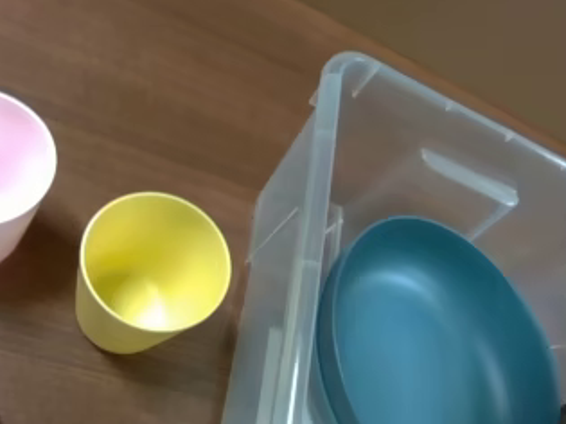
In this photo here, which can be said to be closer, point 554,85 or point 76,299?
point 76,299

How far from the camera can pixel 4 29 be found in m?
0.413

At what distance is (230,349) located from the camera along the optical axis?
0.377 metres

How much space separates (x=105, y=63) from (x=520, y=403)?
1.292 ft

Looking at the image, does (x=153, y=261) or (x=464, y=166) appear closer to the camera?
(x=153, y=261)

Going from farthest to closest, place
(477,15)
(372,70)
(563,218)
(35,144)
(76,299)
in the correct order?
(477,15), (563,218), (372,70), (76,299), (35,144)

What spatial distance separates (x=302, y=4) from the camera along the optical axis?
1.905ft

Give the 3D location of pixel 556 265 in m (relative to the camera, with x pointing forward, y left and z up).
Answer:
(0.482, -0.226, -0.044)

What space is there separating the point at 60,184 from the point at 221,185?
0.115m

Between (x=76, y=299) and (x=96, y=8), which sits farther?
(x=96, y=8)

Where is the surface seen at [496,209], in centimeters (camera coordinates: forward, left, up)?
(43.6, -15.9, 0.2)

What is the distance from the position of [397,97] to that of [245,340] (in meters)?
0.177

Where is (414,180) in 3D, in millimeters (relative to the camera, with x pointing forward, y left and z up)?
(419, -93, 22)

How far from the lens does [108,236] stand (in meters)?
0.318

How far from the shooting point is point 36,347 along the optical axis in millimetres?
325

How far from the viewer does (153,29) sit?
1.564 ft

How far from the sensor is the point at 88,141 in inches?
15.81

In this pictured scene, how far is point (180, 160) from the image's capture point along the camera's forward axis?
0.429 metres

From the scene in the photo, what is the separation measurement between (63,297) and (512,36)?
1.579 ft

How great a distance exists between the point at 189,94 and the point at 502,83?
351 mm

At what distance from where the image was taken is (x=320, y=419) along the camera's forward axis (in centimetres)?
36.6

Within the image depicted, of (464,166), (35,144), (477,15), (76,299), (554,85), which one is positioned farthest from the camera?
(554,85)

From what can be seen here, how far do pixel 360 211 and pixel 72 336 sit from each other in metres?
0.227
